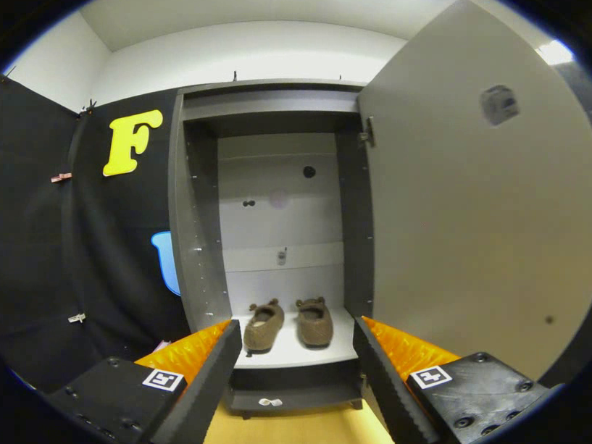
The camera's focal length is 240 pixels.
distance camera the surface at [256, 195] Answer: 64.5 centimetres
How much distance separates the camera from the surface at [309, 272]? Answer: 66.7 centimetres
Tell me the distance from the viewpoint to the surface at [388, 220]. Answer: 36.5 centimetres
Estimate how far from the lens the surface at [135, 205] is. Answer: 78.4 centimetres
